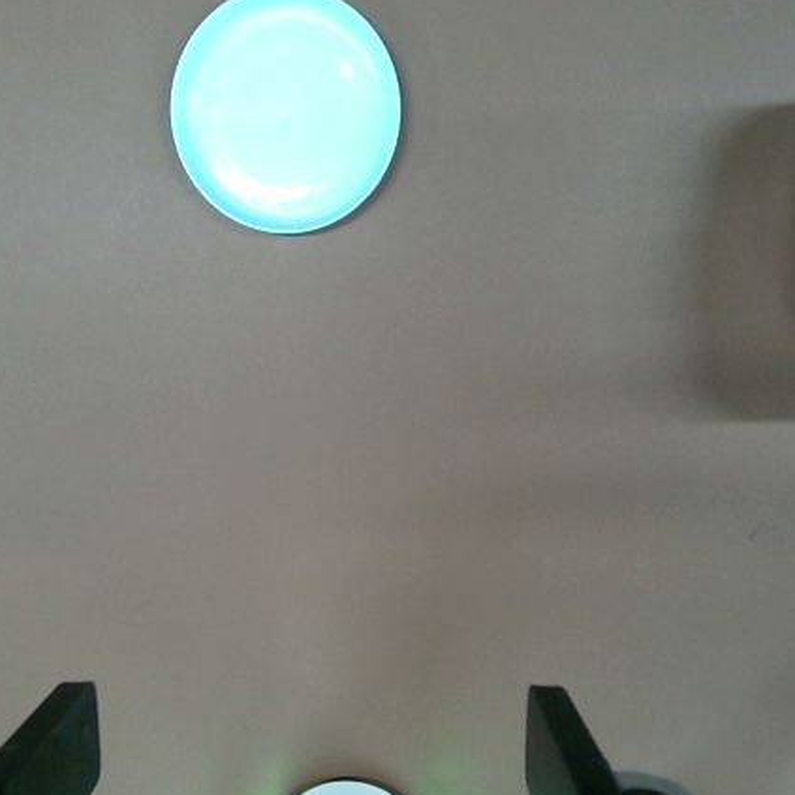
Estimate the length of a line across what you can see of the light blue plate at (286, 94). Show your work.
Real size ≈ 18.3 cm
Opposite edges: (171, 112), (399, 112)
Apparent size = 399 − 171 = 228 px
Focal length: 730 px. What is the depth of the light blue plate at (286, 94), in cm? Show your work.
Depth = focal length × real size ÷ apparent size = 730 × 18.3 ÷ 228 = 58.6 cm
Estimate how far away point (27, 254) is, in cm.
63.5
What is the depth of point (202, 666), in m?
0.724
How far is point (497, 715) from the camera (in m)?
0.720
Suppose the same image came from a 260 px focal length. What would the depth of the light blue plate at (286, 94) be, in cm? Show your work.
Depth = focal length × real size ÷ apparent size = 260 × 18.3 ÷ 228 = 20.9 cm
